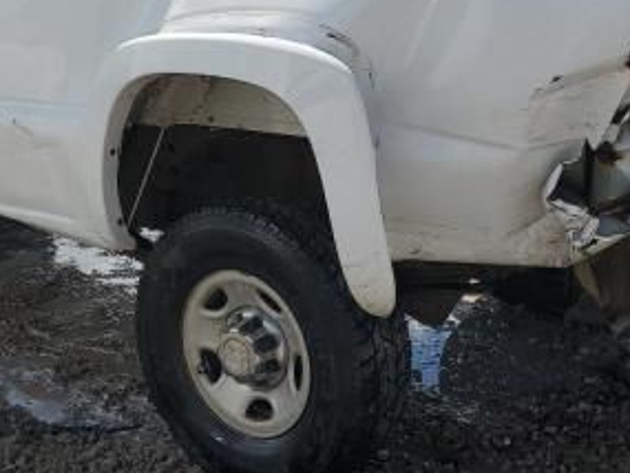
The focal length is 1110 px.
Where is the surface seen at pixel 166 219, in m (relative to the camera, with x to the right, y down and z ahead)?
(-0.49, -0.06, 3.64)

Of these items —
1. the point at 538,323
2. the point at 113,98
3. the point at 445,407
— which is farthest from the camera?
the point at 538,323

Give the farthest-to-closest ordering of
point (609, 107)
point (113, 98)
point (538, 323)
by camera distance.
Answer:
point (538, 323) > point (113, 98) > point (609, 107)

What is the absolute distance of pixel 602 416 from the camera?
12.4 feet

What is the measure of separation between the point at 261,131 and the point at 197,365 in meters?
0.71

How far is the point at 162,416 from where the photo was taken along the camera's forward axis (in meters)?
3.35

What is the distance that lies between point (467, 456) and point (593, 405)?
0.61m

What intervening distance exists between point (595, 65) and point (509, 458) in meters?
1.48

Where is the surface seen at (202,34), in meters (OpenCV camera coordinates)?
(-0.29, -0.52, 2.83)

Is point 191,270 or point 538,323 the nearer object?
point 191,270

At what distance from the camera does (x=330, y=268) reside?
2.88 meters

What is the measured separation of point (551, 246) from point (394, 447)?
3.67 feet

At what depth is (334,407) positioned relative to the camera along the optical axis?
2897 mm

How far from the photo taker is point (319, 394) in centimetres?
292

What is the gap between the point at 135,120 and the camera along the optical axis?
325 cm

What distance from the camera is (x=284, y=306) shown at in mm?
2973

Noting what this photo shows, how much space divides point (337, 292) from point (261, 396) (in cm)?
47

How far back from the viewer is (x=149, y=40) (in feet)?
9.56

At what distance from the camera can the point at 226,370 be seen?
3.16 metres

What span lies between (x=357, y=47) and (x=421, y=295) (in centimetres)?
79

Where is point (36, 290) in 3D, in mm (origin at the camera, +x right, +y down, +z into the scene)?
(-1229, 237, 4906)

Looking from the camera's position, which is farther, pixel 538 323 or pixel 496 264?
pixel 538 323

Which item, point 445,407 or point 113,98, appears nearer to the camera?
point 113,98
